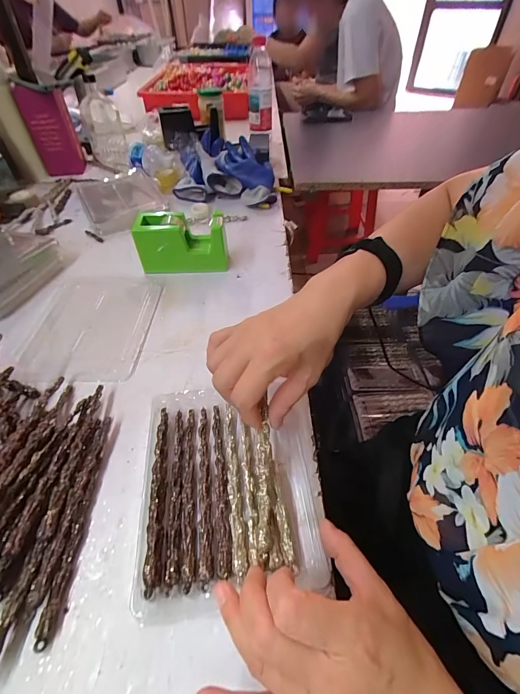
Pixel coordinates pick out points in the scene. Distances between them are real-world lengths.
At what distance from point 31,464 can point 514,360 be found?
14.74 inches

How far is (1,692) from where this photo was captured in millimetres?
217

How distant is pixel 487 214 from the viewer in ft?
1.003

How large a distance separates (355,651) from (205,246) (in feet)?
1.588

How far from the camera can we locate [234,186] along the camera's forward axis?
68.0cm

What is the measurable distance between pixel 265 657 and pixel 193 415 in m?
0.205

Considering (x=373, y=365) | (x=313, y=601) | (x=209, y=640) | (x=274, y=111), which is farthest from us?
(x=274, y=111)

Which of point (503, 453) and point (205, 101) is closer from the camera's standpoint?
point (503, 453)

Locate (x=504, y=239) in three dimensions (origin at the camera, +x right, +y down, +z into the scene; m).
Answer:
(0.201, -0.088, 0.276)

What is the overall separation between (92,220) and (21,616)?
57.1 centimetres

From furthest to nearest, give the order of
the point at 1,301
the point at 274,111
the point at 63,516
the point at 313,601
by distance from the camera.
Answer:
the point at 274,111 → the point at 1,301 → the point at 63,516 → the point at 313,601

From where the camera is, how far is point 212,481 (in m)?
0.301

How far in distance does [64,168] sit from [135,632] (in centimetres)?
86.7

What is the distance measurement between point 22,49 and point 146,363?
85.5cm

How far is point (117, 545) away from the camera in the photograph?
27.3 cm

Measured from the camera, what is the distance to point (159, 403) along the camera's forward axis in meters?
0.337

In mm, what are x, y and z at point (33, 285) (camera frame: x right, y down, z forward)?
(-322, -88, 477)

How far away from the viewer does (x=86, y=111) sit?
87.1 centimetres

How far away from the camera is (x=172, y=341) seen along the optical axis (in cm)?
42.6

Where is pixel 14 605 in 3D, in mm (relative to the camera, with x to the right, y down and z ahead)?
(-172, 181, 234)

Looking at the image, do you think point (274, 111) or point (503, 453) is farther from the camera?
point (274, 111)

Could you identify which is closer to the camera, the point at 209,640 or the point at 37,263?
the point at 209,640

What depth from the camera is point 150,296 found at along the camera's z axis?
47.6 cm
